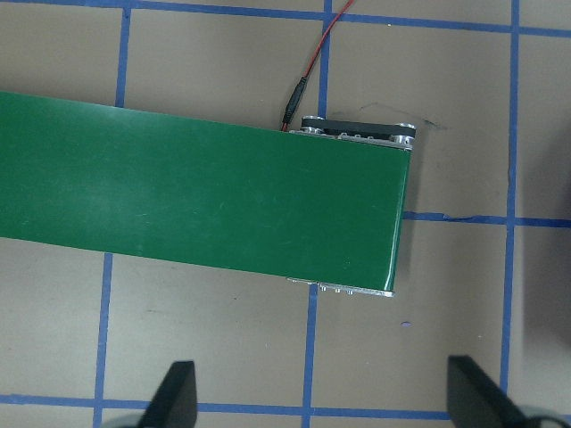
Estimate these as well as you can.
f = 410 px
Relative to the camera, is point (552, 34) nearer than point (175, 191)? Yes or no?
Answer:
No
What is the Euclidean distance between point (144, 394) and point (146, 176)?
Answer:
Roughly 26.1cm
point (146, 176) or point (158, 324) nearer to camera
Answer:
Point (146, 176)
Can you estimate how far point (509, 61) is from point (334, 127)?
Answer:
Roughly 25.5cm
